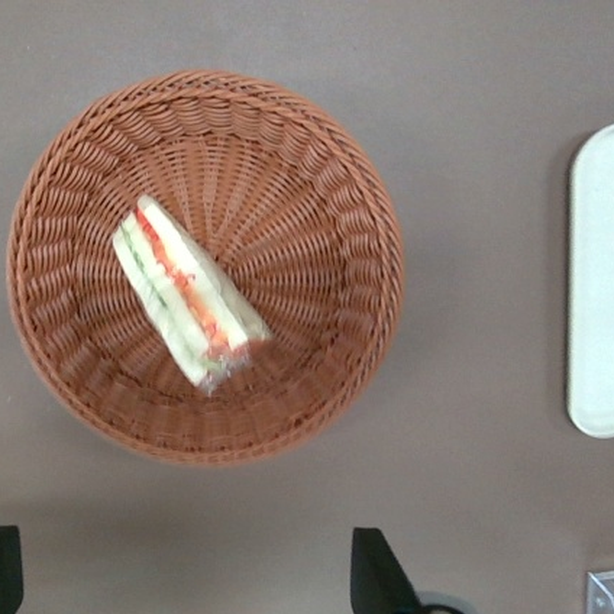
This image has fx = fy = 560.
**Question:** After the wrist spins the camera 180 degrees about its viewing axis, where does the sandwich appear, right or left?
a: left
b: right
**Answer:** b

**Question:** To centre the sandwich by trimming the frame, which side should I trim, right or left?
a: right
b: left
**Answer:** a

